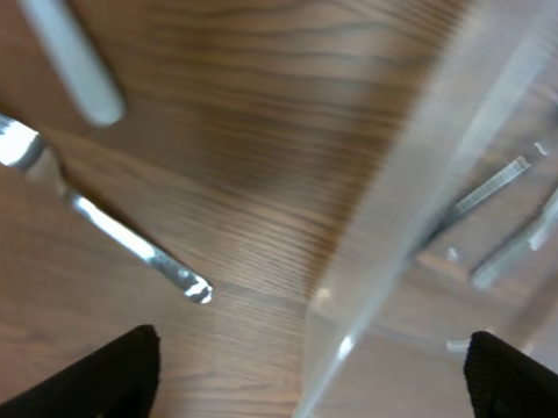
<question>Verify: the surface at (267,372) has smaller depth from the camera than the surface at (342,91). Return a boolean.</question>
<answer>false</answer>
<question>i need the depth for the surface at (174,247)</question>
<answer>roughly 26.5 cm</answer>
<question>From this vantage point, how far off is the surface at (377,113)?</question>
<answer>roughly 22.2 cm</answer>
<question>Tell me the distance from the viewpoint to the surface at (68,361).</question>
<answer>roughly 31.1 cm</answer>
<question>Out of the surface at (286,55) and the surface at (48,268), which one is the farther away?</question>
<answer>the surface at (48,268)</answer>
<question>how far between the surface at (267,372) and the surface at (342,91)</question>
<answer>roughly 23.0 cm</answer>
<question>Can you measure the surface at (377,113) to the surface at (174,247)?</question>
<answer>roughly 16.0 cm</answer>
